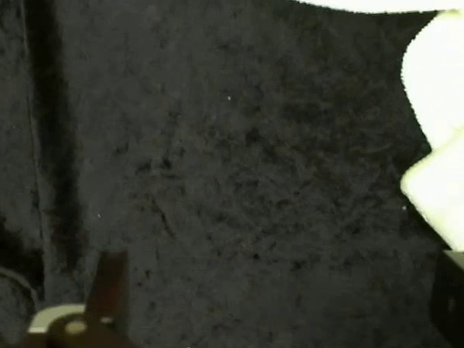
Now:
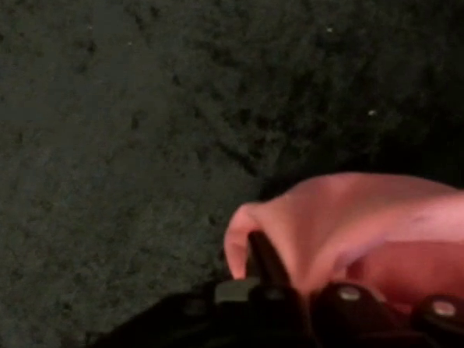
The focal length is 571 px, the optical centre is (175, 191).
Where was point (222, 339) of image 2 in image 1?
on the gripper
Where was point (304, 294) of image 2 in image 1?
on the gripper
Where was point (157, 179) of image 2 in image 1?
out of view
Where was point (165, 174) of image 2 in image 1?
out of view
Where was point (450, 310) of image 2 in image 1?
on the gripper
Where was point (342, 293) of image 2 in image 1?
on the gripper
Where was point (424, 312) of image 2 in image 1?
on the gripper
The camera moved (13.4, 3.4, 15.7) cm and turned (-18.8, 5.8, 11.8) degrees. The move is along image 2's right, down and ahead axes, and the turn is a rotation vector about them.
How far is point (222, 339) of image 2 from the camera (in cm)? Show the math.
Match in image 1: it moves with the camera, so can't triangulate
Estimated depth ≈ 12.0 cm
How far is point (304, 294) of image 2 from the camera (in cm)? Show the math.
Match in image 1: it moves with the camera, so can't triangulate
Estimated depth ≈ 13.9 cm
